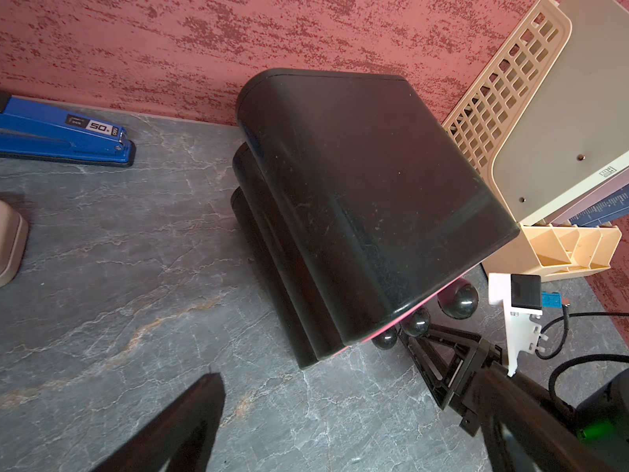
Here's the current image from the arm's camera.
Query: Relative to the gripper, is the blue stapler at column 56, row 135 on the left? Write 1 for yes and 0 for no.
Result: 1
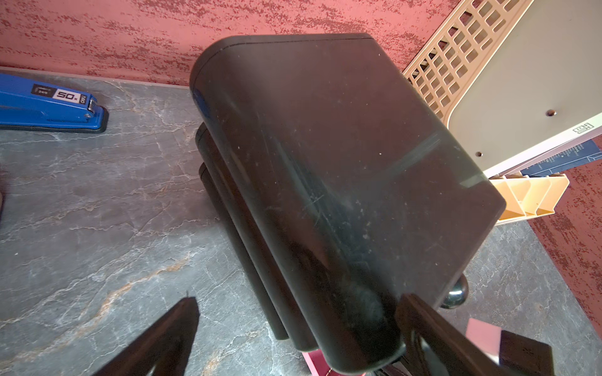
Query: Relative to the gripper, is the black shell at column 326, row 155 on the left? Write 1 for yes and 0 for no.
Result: 0
